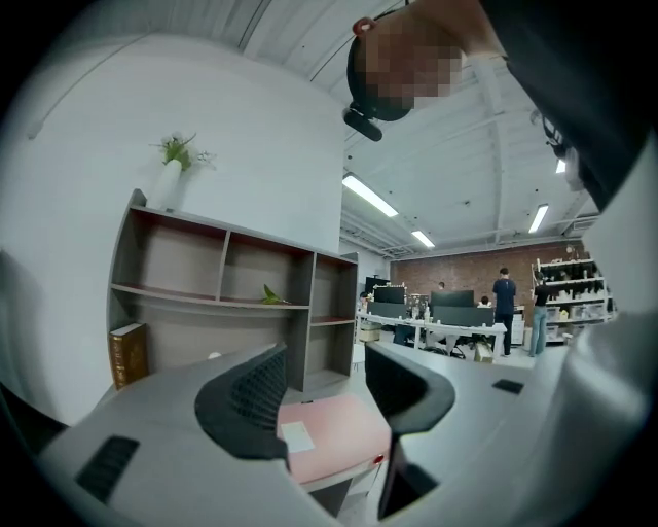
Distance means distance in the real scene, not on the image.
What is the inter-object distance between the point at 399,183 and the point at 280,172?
2311mm

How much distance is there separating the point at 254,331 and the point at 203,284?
0.852 feet

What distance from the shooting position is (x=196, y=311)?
0.42 metres

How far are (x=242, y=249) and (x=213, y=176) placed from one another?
1.086 ft

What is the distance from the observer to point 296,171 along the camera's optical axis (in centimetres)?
74.2

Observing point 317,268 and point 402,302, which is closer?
point 317,268

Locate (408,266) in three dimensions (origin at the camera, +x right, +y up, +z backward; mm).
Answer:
(2857, 1, -5084)

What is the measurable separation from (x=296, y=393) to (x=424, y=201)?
10.946 feet

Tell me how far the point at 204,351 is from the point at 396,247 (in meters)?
5.05

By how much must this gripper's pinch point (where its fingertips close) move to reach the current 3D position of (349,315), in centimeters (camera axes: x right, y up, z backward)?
(9.8, -18.8, -62.3)

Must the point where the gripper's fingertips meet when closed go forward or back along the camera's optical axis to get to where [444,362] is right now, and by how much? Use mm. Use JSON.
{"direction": "back", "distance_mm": 46}

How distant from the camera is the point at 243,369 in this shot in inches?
2.65

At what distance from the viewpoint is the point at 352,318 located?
715 millimetres

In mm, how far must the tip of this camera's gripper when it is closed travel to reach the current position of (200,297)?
456

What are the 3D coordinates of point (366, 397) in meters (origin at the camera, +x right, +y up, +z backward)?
(0.148, -0.501, -0.474)

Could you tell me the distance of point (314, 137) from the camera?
840mm

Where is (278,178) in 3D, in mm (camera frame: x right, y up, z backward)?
(-238, 423, -671)

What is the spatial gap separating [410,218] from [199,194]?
12.436 ft

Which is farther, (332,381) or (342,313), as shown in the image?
(342,313)

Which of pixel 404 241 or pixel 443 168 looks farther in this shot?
pixel 404 241

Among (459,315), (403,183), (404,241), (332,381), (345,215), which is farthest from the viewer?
(404,241)

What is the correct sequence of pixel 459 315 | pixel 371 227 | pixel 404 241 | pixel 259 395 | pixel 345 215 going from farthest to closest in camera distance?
1. pixel 404 241
2. pixel 371 227
3. pixel 345 215
4. pixel 459 315
5. pixel 259 395

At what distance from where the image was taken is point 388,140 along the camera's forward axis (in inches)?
60.37

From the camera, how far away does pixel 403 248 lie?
15.569 feet

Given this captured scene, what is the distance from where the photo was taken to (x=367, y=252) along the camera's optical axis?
208.08 inches

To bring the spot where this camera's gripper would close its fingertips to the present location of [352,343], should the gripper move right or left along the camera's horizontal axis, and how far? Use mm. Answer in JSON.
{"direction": "right", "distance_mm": 109}

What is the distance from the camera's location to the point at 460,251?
3818 millimetres
